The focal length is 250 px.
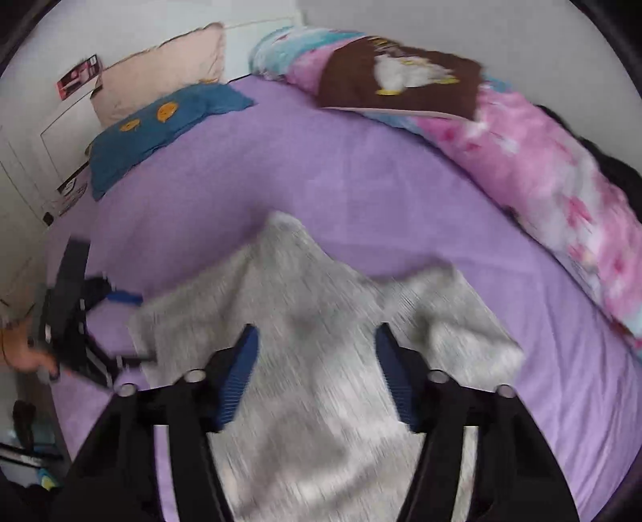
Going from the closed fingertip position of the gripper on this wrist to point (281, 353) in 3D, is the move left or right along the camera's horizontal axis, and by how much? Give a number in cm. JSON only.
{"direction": "left", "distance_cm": 4.0}

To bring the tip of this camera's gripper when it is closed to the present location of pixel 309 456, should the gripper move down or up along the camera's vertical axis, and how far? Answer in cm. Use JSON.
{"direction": "down", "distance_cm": 15.3}

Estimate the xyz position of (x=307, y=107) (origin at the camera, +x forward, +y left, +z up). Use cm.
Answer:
(59.6, 2.3, 46.3)

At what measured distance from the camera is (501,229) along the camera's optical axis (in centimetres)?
35.8

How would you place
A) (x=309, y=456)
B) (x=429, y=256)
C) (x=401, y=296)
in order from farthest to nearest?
1. (x=429, y=256)
2. (x=401, y=296)
3. (x=309, y=456)

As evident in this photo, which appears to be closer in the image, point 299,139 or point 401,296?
point 401,296

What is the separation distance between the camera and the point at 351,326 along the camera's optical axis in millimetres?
281

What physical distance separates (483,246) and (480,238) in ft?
0.054

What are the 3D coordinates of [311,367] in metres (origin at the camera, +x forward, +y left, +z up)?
(0.258, 0.005, -0.107)

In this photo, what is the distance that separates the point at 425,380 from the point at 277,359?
0.681ft

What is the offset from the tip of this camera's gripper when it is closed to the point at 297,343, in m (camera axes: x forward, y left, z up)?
(0.143, 0.022, -0.047)

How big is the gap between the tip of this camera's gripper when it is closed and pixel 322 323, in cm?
15.8

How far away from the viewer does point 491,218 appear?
0.371 m

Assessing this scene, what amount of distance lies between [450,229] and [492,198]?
172 mm

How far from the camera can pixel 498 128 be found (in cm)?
32.0

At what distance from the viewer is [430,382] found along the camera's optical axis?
0.259ft

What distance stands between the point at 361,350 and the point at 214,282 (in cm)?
19.7

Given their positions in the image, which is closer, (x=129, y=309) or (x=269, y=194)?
(x=129, y=309)

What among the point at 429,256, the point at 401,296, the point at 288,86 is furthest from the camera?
the point at 288,86

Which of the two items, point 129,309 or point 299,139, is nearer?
point 129,309

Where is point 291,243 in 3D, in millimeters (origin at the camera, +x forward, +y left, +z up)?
(339, 33, 36)

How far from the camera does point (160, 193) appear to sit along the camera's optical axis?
0.439m

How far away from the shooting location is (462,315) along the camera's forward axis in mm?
248

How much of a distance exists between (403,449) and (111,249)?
575mm

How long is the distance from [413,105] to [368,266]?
377 millimetres

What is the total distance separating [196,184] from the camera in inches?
17.43

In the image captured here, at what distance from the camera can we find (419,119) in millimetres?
450
